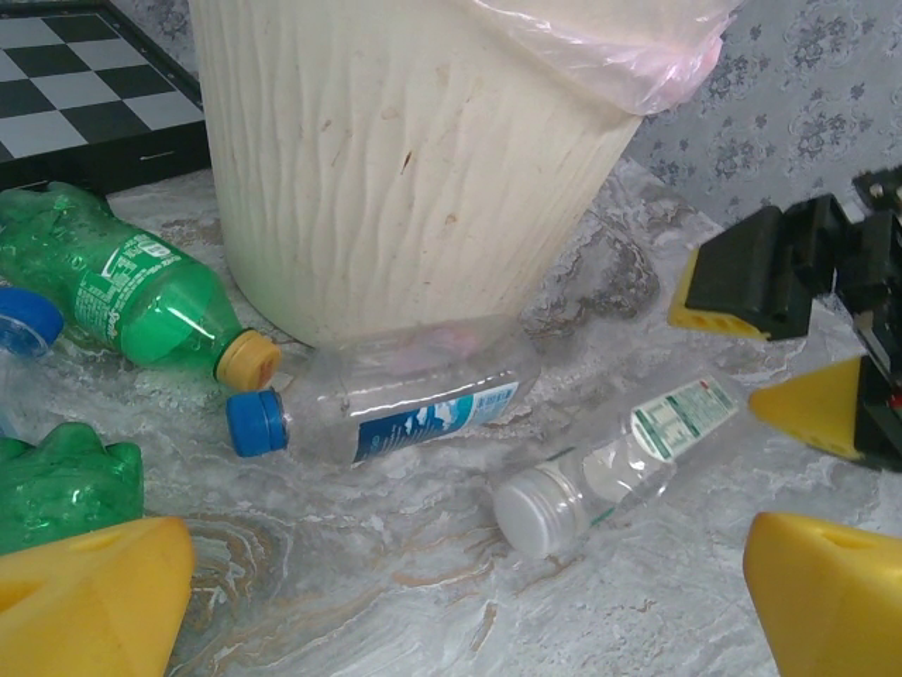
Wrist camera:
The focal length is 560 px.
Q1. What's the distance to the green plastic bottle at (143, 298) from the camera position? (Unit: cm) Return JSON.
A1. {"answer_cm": 26.4}

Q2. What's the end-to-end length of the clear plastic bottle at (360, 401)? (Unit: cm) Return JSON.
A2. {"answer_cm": 16.1}

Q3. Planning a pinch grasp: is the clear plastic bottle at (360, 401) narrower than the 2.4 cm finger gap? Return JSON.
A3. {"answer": false}

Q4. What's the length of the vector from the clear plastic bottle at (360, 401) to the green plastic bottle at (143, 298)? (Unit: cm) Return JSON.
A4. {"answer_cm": 11.6}

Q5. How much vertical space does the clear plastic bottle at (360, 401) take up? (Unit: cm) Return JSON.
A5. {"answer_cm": 5.3}

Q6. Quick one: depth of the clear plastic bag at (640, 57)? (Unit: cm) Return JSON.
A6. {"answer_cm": 19.7}

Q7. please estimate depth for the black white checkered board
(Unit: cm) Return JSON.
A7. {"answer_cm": 37.2}

